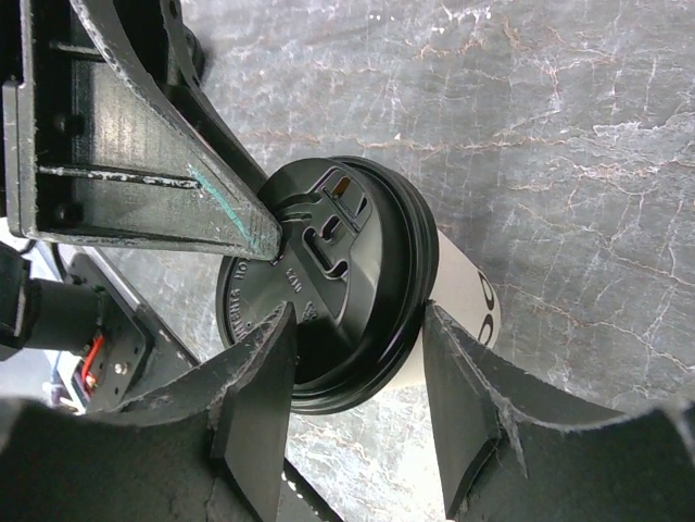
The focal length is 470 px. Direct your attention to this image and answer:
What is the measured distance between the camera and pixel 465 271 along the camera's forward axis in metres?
0.190

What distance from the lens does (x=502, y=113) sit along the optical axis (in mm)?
260

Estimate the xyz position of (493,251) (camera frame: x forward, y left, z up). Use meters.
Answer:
(0.245, -0.077, 0.005)

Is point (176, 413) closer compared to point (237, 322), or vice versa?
point (176, 413)

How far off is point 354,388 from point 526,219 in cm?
14.5

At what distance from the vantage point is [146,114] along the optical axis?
0.161 m

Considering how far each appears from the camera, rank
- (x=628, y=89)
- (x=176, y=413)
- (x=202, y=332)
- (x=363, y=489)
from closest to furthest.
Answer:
(x=176, y=413) < (x=628, y=89) < (x=363, y=489) < (x=202, y=332)

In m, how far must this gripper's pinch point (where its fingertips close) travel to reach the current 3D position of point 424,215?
0.038

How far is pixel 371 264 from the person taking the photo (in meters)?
0.141

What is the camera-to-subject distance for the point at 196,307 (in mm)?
390

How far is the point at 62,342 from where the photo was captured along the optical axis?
428mm

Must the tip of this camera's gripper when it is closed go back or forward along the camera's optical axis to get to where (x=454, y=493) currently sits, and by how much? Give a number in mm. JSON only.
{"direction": "back", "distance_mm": 51}

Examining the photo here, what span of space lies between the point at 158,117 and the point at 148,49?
2.41 inches

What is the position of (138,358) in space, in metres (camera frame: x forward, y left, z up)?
(0.404, 0.177, -0.083)

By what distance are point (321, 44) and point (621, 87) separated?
0.756ft

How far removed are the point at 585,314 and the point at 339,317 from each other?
0.428 ft

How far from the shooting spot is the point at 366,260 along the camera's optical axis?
14.2cm

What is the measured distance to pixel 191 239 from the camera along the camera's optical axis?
6.63 inches

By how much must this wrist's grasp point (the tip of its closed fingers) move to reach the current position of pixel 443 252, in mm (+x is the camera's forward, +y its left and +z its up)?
(20, -31, 20)

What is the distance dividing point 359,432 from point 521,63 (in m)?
0.228

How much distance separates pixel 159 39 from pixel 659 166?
0.225 meters

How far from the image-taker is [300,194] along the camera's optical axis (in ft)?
0.544

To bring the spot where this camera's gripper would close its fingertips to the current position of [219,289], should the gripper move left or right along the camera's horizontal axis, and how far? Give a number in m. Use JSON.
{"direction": "left", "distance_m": 0.053}

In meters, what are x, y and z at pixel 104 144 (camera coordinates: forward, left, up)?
(0.164, 0.083, 0.040)

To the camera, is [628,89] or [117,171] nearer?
[117,171]

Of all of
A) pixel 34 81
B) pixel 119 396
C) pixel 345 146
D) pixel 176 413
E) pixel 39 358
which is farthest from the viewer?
pixel 39 358

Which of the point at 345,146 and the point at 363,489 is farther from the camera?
the point at 345,146
